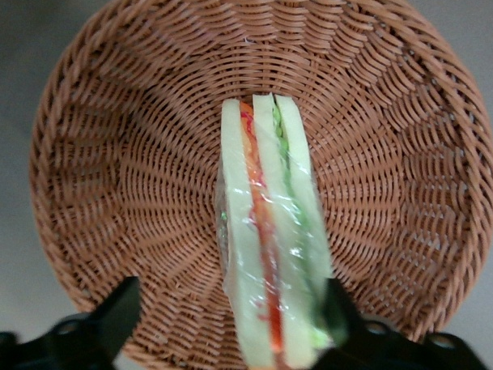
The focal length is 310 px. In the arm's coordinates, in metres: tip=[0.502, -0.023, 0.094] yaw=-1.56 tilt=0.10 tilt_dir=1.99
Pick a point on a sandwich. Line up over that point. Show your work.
Sandwich: pixel (270, 248)
Where the gripper would land: (237, 280)
Offset right in the image ≈ 0.018 m
Offset up in the image ≈ 0.021 m
Image right, in the arm's axes = (cos(yaw), sin(yaw)) = (cos(-1.56), sin(-1.56)) = (0.011, -1.000)
Image up, in the arm's axes = (-sin(yaw), cos(yaw)) = (1.000, 0.011)
Move = offset right × image right + offset up × image up = 0.018 × (0.011, -1.000) + 0.021 × (1.000, 0.011) = (0.021, -0.018) m
New position = tip + move = (0.502, -0.023) + (0.021, -0.018) = (0.523, -0.041) m
Distance to move = √(0.021² + (-0.018)²) = 0.028 m
Already lined up (within 0.02 m)? 0.028 ≥ 0.02, so no
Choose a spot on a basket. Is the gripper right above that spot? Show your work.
Basket: pixel (106, 183)
Where the gripper would land: (237, 280)
Offset right in the image ≈ -0.114 m
Offset up in the image ≈ 0.034 m
Image right, in the arm's axes = (cos(yaw), sin(yaw)) = (cos(-1.56), sin(-1.56)) = (0.011, -1.000)
Image up, in the arm's axes = (-sin(yaw), cos(yaw)) = (1.000, 0.011)
Move = offset right × image right + offset up × image up = -0.114 × (0.011, -1.000) + 0.034 × (1.000, 0.011) = (0.033, 0.114) m
New position = tip + move = (0.502, -0.023) + (0.033, 0.114) = (0.535, 0.091) m
Distance to move = √(0.033² + 0.114²) = 0.119 m
Lined up (within 0.02 m)? 0.119 ≥ 0.02, so no
